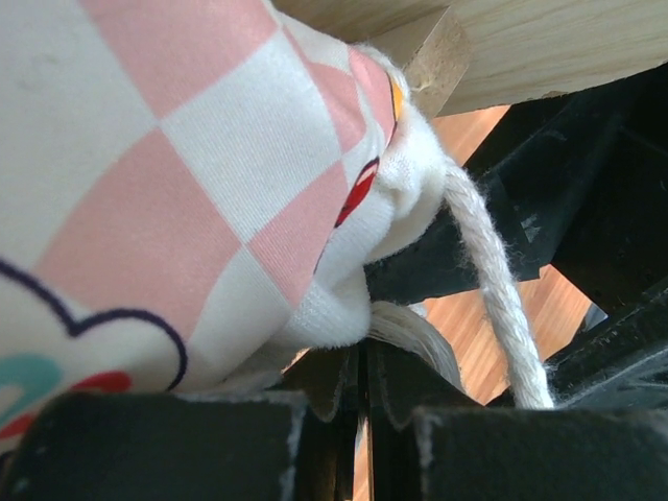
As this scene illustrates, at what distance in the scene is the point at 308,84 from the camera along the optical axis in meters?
0.06

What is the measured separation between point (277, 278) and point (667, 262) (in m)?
0.11

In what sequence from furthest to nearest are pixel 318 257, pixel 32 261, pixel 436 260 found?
pixel 436 260 → pixel 318 257 → pixel 32 261

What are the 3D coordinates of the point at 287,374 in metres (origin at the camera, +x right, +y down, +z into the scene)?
(-0.009, 0.023, 0.086)

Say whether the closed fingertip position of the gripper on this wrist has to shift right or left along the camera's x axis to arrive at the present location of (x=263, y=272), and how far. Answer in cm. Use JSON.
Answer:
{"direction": "left", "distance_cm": 2.0}

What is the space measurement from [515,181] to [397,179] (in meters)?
0.05

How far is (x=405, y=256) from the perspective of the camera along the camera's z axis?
11.1 cm

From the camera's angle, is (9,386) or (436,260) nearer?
(9,386)

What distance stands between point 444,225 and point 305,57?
61 mm

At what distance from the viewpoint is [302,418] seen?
0.109 ft

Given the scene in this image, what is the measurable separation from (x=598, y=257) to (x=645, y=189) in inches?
0.97

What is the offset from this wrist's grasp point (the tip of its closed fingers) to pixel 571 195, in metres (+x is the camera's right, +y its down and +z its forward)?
(0.059, -0.035, -0.023)

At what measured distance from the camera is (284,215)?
6.2cm

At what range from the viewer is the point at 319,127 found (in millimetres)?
61

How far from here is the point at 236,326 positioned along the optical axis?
0.06 meters

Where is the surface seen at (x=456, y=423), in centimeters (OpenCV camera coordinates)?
(0.9, 1.3, 3.2)

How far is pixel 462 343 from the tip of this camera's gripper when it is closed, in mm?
164

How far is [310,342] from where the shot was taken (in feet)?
0.25

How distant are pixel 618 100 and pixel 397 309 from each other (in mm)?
79

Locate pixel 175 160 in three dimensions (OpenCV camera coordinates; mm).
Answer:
(-18, -10, 54)

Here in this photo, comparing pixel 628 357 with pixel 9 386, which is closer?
pixel 9 386

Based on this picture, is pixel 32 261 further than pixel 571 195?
No

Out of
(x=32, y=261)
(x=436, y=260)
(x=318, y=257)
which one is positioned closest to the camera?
(x=32, y=261)

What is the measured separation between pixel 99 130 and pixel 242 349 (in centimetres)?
3.4

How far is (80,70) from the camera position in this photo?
0.05 m

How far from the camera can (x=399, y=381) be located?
0.266ft

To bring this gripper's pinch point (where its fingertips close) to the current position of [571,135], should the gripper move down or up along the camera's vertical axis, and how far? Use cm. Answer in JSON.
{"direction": "up", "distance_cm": 4.8}
